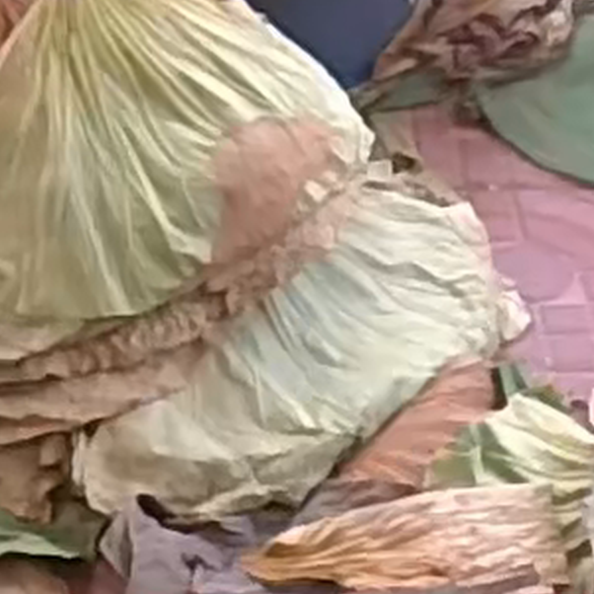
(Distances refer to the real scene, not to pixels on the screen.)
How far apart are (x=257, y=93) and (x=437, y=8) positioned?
0.622 metres

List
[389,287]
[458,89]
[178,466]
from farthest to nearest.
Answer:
1. [458,89]
2. [389,287]
3. [178,466]

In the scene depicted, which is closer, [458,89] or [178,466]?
[178,466]

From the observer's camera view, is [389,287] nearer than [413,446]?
No

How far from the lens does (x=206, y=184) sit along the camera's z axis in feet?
3.236

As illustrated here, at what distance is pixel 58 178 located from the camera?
972mm

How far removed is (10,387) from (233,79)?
29.6 cm

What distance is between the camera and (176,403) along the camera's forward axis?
0.984m

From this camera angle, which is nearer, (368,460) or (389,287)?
(368,460)

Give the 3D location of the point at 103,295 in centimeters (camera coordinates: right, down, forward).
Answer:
(-14.5, -0.1, 96.3)

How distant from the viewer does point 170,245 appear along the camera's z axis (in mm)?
970

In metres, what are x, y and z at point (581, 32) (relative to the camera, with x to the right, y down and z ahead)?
(0.349, -0.325, 1.559)

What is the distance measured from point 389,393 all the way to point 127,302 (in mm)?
219

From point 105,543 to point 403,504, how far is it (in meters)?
0.221

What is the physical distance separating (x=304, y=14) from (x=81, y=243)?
0.661 m

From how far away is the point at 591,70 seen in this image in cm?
154.1

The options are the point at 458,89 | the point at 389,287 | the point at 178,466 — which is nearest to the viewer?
the point at 178,466

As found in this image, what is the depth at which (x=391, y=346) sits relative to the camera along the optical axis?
1069mm

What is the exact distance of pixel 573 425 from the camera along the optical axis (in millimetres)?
1016

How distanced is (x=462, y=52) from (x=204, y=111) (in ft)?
1.906

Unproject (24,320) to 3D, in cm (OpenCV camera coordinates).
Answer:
(-20.4, 1.8, 96.9)

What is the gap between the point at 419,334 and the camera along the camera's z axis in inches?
42.74

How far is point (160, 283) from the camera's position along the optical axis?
974 mm
